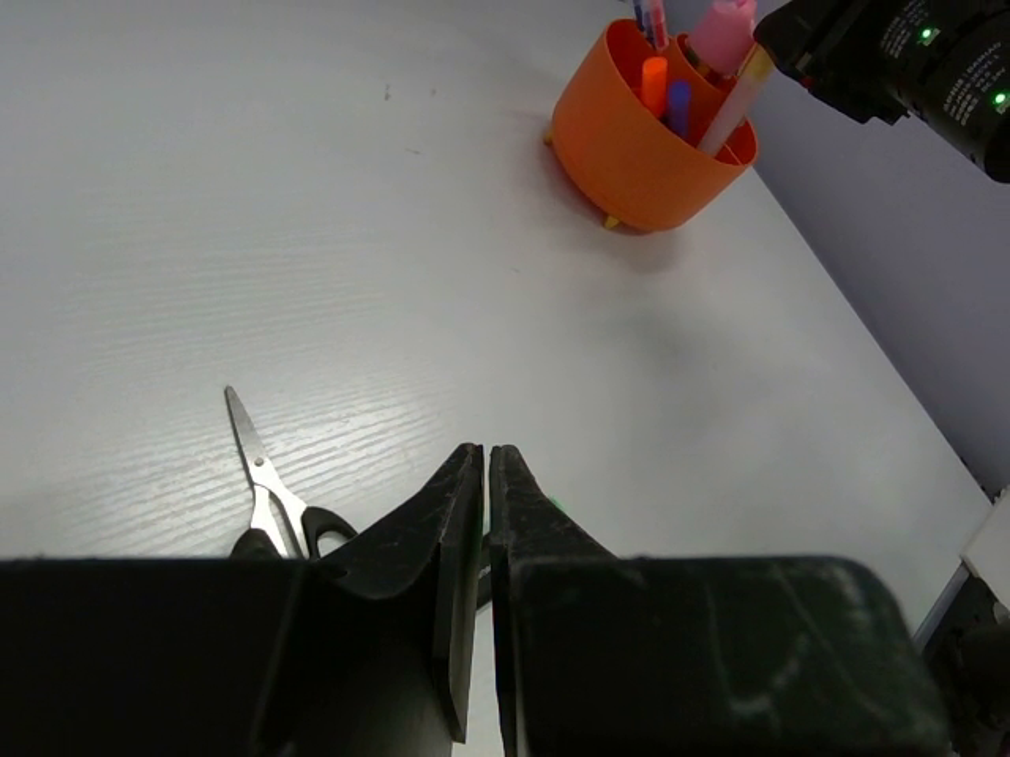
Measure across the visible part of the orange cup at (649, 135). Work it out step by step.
Physical size ≈ 13.8 cm
Edges: (584, 60), (708, 203)
Size in the image = √((708 - 584)² + (203 - 60)²) = 189 px
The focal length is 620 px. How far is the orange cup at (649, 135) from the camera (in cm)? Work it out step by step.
Distance = focal length × physical size / size in the image = 620 × 13.8 / 189 = 45.3 cm
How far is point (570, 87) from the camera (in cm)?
46.6
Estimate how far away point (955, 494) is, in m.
0.581
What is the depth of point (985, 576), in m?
0.526
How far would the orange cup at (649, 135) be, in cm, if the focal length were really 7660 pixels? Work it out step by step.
Distance = focal length × physical size / size in the image = 7660 × 13.8 / 189 = 559.3 cm
